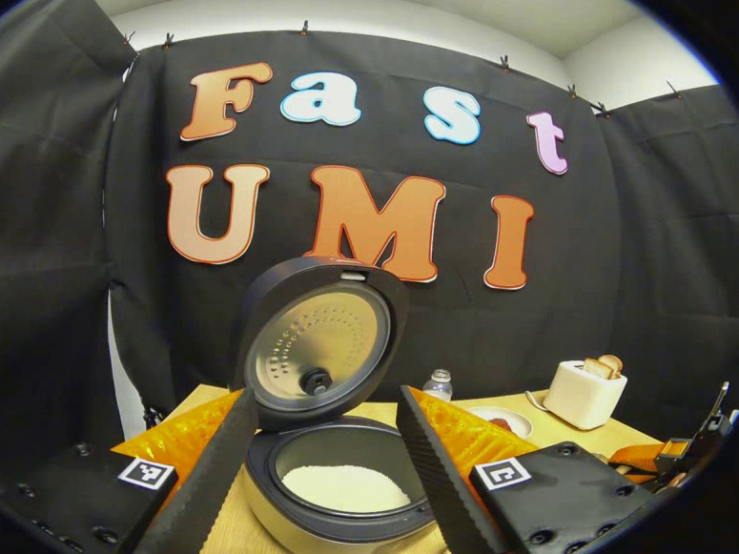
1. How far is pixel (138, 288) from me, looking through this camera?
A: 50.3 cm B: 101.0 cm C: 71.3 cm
C
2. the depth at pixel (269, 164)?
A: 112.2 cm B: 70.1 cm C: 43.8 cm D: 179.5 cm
B
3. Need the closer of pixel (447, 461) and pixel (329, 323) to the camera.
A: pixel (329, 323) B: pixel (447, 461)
B
